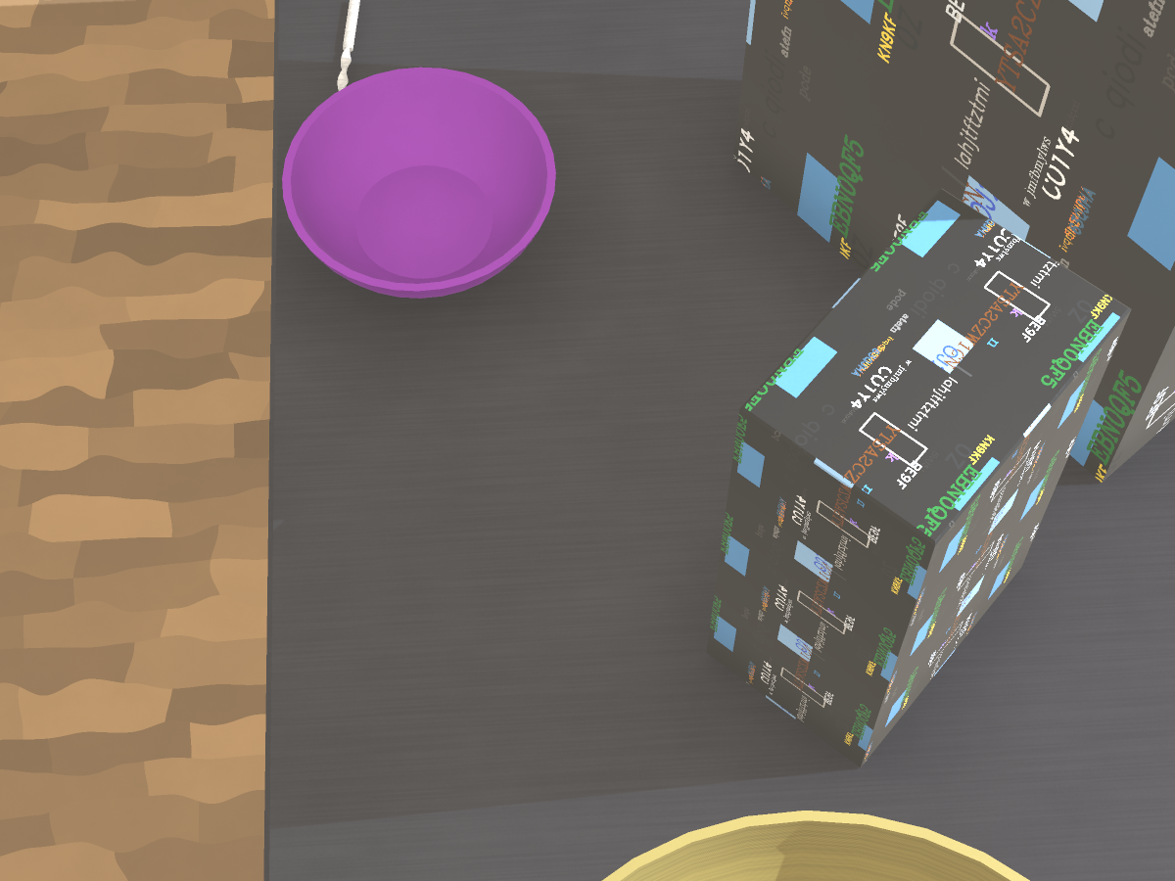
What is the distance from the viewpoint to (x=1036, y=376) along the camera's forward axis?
565 millimetres

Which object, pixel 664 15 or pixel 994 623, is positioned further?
pixel 664 15

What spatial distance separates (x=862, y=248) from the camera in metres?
0.765

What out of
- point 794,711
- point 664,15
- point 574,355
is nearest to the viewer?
point 794,711

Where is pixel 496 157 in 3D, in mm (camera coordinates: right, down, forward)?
(-33, -104, 785)

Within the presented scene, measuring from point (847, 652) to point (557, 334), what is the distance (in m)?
0.190

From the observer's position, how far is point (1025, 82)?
629mm

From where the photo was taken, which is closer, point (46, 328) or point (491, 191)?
point (491, 191)

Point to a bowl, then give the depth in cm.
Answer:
(419, 181), 79.0 cm

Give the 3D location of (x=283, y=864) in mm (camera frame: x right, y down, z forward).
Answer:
(-95, 133, 669)

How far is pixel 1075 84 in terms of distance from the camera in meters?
0.611

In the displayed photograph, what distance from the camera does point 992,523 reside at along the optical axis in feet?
1.972

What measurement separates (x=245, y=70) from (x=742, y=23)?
3.271 feet

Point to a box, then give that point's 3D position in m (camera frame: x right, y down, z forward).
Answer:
(902,470), at (0.081, 0.008, 0.552)

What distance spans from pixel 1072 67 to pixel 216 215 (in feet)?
3.826

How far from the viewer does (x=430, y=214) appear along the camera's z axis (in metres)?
0.783

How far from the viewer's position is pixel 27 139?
172.3cm

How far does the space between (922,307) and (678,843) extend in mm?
163

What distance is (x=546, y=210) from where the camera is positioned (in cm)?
74.9
